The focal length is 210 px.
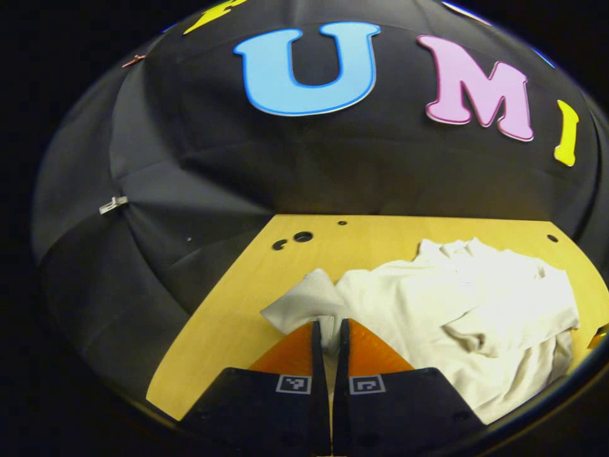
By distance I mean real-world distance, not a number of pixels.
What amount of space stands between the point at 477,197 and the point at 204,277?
0.920 meters

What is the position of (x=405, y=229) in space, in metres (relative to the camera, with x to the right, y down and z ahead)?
(0.269, 0.002, 0.497)

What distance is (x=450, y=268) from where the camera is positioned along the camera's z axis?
12.37 inches

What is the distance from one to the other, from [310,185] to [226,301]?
1.264 feet

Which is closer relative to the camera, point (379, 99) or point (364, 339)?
point (364, 339)

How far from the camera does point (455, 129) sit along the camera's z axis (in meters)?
0.320

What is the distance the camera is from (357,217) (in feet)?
1.928

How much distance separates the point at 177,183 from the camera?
53.2 centimetres

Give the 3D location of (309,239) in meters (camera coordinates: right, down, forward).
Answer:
(0.014, 0.032, 0.523)

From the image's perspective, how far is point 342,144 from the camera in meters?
0.430

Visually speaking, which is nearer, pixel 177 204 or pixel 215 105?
pixel 215 105

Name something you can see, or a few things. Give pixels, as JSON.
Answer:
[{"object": "cuff", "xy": [302, 304]}]

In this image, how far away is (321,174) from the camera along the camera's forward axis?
1.658 feet

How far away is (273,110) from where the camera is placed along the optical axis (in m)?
0.384

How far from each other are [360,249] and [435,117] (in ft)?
1.300

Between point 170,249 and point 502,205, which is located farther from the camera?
point 170,249

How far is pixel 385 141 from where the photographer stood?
1.312 ft

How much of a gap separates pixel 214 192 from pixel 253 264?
29.4cm
